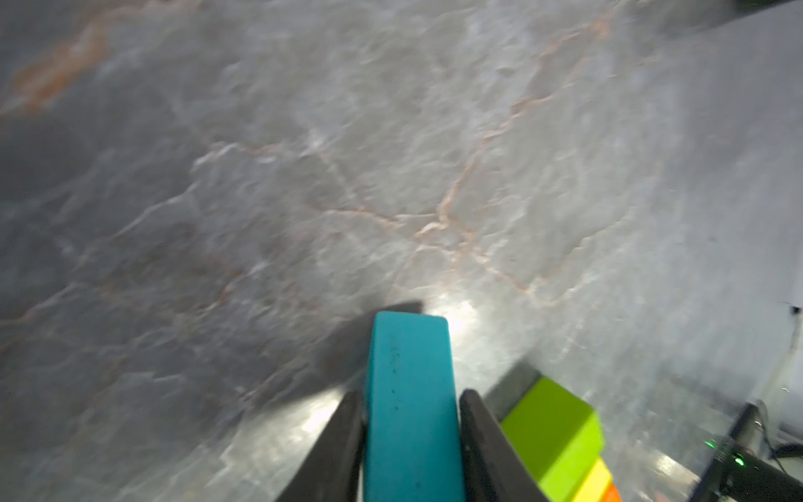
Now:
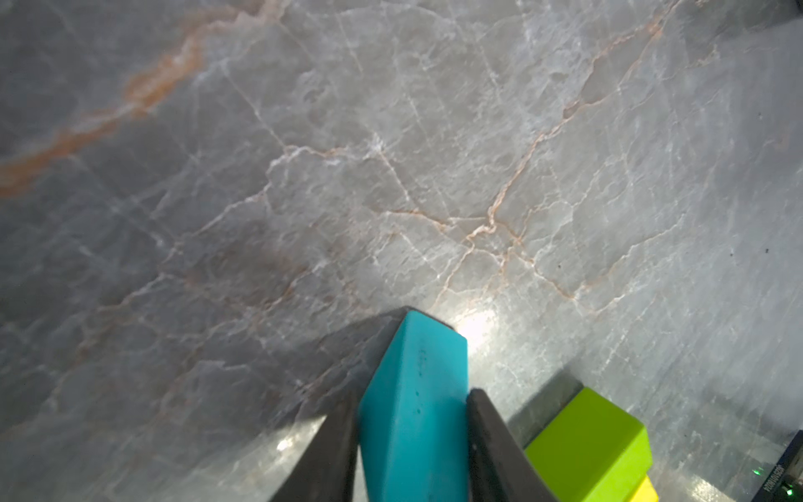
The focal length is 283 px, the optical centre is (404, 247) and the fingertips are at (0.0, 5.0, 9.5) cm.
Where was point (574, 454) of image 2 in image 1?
[531, 442]
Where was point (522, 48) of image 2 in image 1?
[467, 43]
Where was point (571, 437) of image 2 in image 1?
[529, 425]
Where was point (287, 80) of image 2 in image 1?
[210, 72]
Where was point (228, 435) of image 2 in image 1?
[162, 449]
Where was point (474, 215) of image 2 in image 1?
[424, 211]
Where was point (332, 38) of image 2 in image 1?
[258, 29]
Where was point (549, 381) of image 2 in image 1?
[508, 372]
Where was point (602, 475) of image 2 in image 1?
[556, 460]
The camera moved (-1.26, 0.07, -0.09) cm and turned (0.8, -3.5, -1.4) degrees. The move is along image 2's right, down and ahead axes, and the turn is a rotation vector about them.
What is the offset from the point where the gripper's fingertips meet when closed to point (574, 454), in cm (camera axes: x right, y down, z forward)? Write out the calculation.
Same point in image 1: (531, 442)
Lens distortion: small
Corrected for the turn = (531, 442) rotated by (-0.8, 3.5, 1.4) degrees = (549, 457)
Parallax in x = 549 − 574 = -25 px
Pixels from centre = 549 − 404 = 145 px
Depth = (focal length × move right − pixels from centre × move ahead) ÷ parallax = (283 × (-1.26) − 145 × (-0.09)) ÷ (-25) = (-356.58 − (-13.05)) ÷ (-25) = -343.53 ÷ (-25) = 13.7 cm
Right of the camera ≈ 8.2 cm
Down from the camera ≈ 9.4 cm
Offset = (right, down, depth) − fingertips = (8.2, 9.4, 13.7) − (0.0, 5.0, 9.5) = (8.2, 4.4, 4.2) cm
Is that point where the fingertips would close? no
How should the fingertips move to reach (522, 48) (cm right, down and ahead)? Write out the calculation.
Same point in image 1: (467, 43)
Lens distortion: small
Corrected for the turn = (467, 43) rotated by (-0.8, 3.5, 1.4) degrees = (490, 48)
Parallax in x = 490 − 522 = -32 px
Pixels from centre = 490 − 404 = 86 px
Depth = (focal length × move right − pixels from centre × move ahead) ÷ parallax = (283 × (-1.26) − 86 × (-0.09)) ÷ (-32) = (-356.58 − (-7.74)) ÷ (-32) = -348.84 ÷ (-32) = 10.9 cm
Right of the camera ≈ 4.5 cm
Down from the camera ≈ -7.2 cm
Offset = (right, down, depth) − fingertips = (4.5, -7.2, 10.9) − (0.0, 5.0, 9.5) = (4.5, -12.2, 1.4) cm
Is that point where the fingertips would close? no
